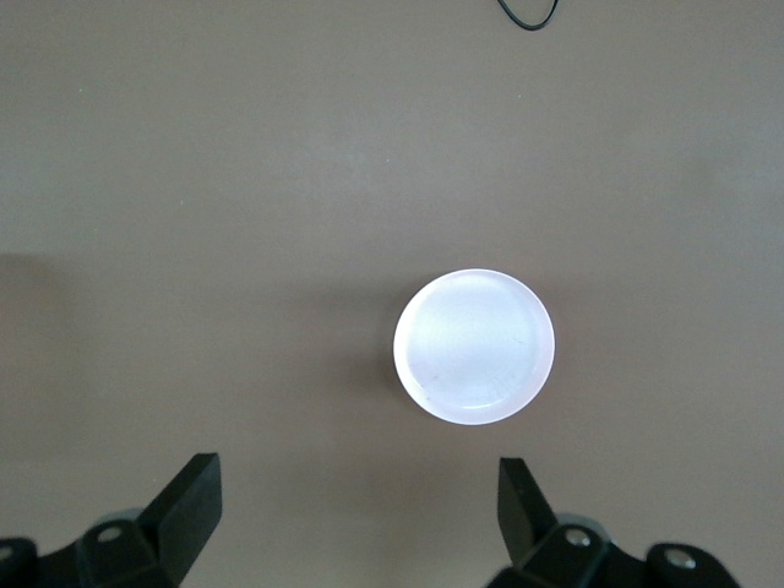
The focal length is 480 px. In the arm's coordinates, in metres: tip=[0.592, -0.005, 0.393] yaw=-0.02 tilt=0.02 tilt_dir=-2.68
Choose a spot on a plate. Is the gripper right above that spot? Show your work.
Plate: pixel (474, 337)
Spot straight below the gripper: (390, 303)
Error right in the image ≈ 0.100 m
Error up in the image ≈ -0.041 m
Image right, in the arm's axes = (cos(yaw), sin(yaw)) = (cos(-0.02), sin(-0.02)) = (1.000, -0.020)
Image up, in the arm's axes = (-sin(yaw), cos(yaw)) = (0.020, 1.000)
Move = error right × image right + error up × image up = 0.100 × (1.000, -0.020) + (-0.041) × (0.020, 1.000) = (0.099, -0.043) m
New position = tip + move = (0.592, -0.005) + (0.099, -0.043) = (0.691, -0.048) m
Distance to move = √(0.099² + (-0.043)²) = 0.108 m
Lined up (within 0.02 m)? 0.108 ≥ 0.02, so no
